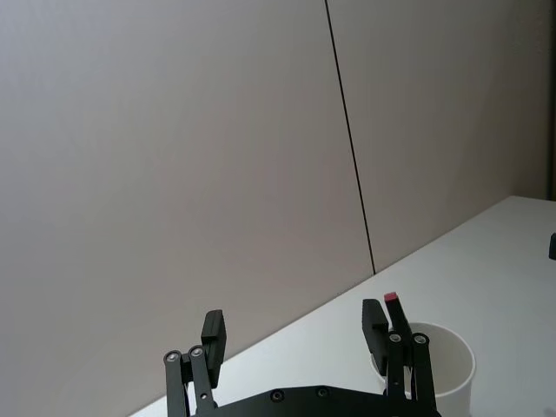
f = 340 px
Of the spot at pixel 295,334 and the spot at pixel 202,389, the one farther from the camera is the spot at pixel 295,334.
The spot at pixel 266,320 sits 533 millimetres from the camera.
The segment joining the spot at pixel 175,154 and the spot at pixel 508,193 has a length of 732 millimetres.
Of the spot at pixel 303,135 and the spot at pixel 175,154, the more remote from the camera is the spot at pixel 303,135.
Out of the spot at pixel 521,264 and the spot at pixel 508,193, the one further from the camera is the spot at pixel 508,193.
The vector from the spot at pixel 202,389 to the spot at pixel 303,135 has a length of 410 millimetres.
